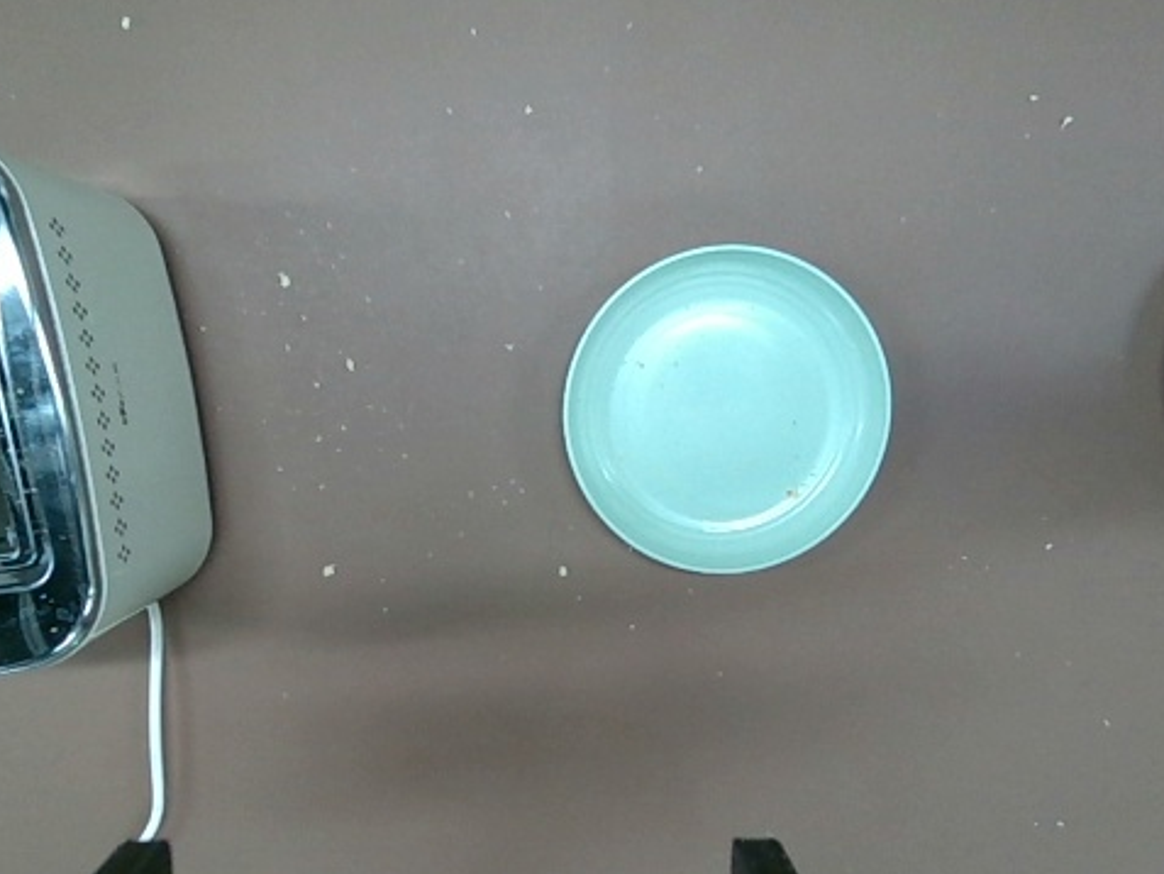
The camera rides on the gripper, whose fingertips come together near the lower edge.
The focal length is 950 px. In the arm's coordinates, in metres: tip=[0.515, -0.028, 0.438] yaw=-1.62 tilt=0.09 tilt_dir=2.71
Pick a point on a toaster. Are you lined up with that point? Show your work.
Toaster: pixel (120, 394)
Spot straight below the gripper: (523, 478)
Error right in the image ≈ -0.199 m
Error up in the image ≈ 0.065 m
Image right, in the arm's axes = (cos(yaw), sin(yaw)) = (cos(-1.62), sin(-1.62)) = (-0.049, -0.999)
Image up, in the arm's axes = (-sin(yaw), cos(yaw)) = (0.999, -0.049)
Move = error right × image right + error up × image up = -0.199 × (-0.049, -0.999) + 0.065 × (0.999, -0.049) = (0.075, 0.196) m
Target = tip + move = (0.515, -0.028) + (0.075, 0.196) = (0.590, 0.168) m
Length of the move = √(0.075² + 0.196²) = 0.210 m
Lined up (within 0.02 m)? 0.210 ≥ 0.02, so no
